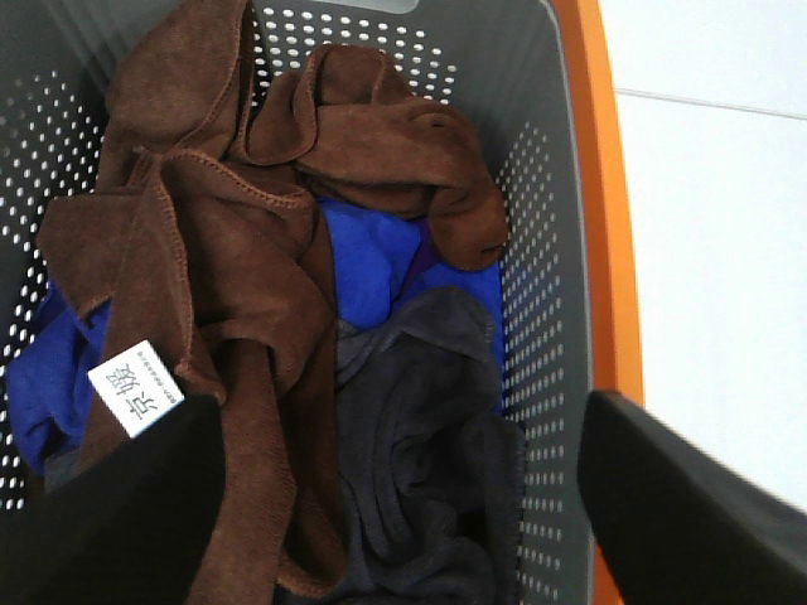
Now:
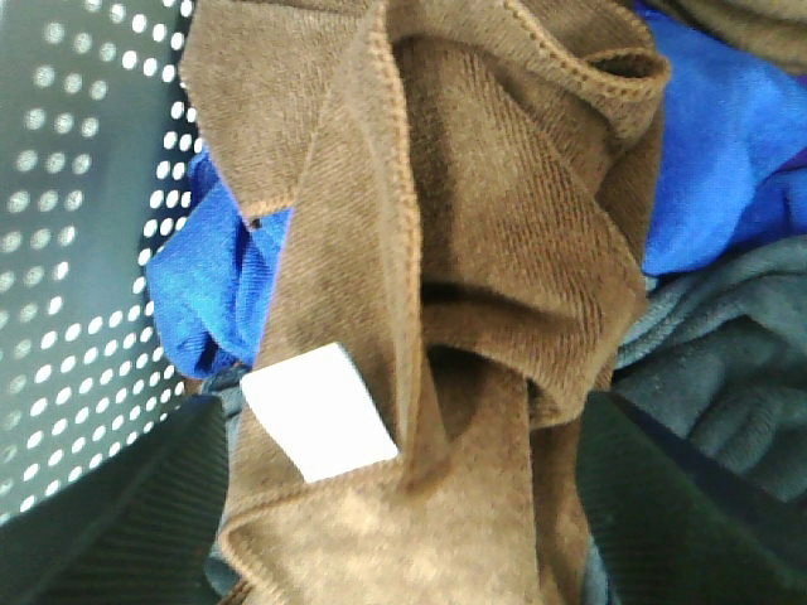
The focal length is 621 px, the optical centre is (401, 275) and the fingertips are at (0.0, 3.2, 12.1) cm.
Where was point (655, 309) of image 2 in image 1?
[357, 344]
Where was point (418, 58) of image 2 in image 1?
[183, 204]
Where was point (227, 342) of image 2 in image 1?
[66, 425]
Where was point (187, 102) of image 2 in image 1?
[37, 268]
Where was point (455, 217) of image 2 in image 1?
[213, 272]
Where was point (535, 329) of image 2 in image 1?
[265, 318]
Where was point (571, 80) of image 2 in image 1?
[261, 200]
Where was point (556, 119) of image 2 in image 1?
[261, 223]
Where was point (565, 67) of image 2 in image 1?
[256, 194]
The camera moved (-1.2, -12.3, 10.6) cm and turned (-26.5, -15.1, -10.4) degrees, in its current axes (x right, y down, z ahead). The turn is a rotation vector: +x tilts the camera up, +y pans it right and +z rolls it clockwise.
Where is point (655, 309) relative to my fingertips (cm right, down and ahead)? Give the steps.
In image 1: (357, 344)
Lens distortion: small
Corrected for the turn = (357, 344) rotated by (26.5, 15.1, 10.4) degrees = (542, 52)
Shift in y = 52 - 309 = -257 px
Pixels from centre = 52 - 275 = -223 px
Depth = (focal length * move down - pixels from centre * move ahead) / shift = (621 * (-12.3) - (-223) * 10.6) / (-257) = (-7638.3 - (-2363.8)) / (-257) = -5274.5 / (-257) = 20.5 cm
Right of the camera = (x - centre x) * depth / focal length = (655 - 401) * 20.5 / 621 = 8.4 cm
Down from the camera = (y - centre y) * depth / focal length = (309 - 275) * 20.5 / 621 = 1.1 cm
From the fingertips = (right, down, depth) - fingertips = (8.4, 1.1, 20.5) - (0.0, 3.2, 12.1) = (8.4, -2.1, 8.4) cm
If I closed now, would that point be between the fingertips? no
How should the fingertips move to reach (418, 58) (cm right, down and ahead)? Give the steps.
In image 1: (183, 204)
Lens distortion: small
Corrected for the turn = (183, 204) rotated by (26.5, 15.1, 10.4) degrees = (380, -145)
Shift in y = -145 - 58 = -203 px
Pixels from centre = -145 - 275 = -420 px
Depth = (focal length * move down - pixels from centre * move ahead) / shift = (621 * (-12.3) - (-420) * 10.6) / (-203) = (-7638.3 - (-4452)) / (-203) = -3186.3 / (-203) = 15.7 cm
Right of the camera = (x - centre x) * depth / focal length = (418 - 401) * 15.7 / 621 = 0.4 cm
Down from the camera = (y - centre y) * depth / focal length = (58 - 275) * 15.7 / 621 = -5.5 cm
From the fingertips = (right, down, depth) - fingertips = (0.4, -5.5, 15.7) - (0.0, 3.2, 12.1) = (0.4, -8.7, 3.6) cm
If I closed now, would that point be between the fingertips? no
